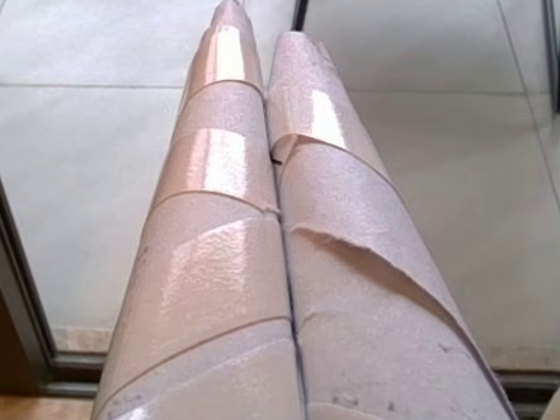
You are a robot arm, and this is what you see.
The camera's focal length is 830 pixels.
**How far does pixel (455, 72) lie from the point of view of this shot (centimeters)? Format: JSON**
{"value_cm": 185.5}

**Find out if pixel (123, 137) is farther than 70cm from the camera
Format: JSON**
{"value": true}

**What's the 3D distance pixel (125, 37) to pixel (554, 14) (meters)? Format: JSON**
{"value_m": 0.992}

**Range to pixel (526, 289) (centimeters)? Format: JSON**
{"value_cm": 150.3}

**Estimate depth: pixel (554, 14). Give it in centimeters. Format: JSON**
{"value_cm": 190.7}

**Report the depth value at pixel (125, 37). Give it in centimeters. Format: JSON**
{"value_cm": 190.7}

